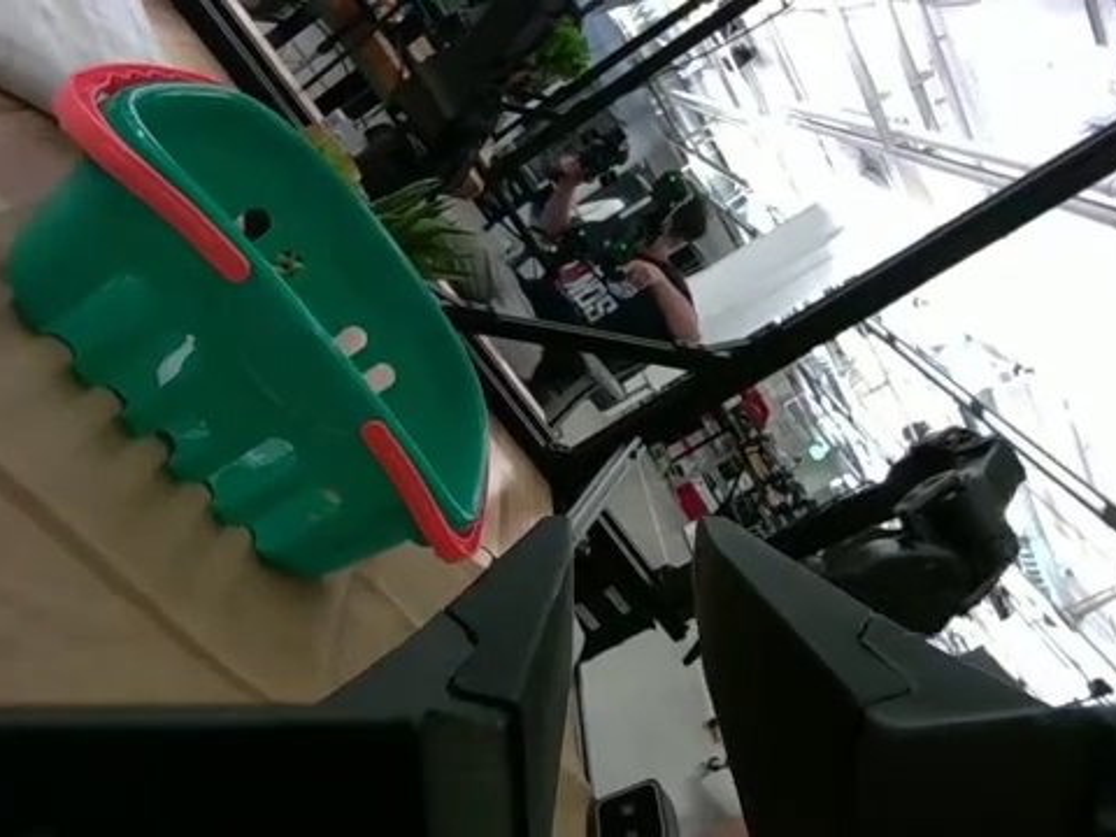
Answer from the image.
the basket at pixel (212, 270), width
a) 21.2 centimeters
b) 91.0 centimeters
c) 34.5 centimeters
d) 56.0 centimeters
a)
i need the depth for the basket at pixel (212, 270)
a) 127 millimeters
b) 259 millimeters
b)
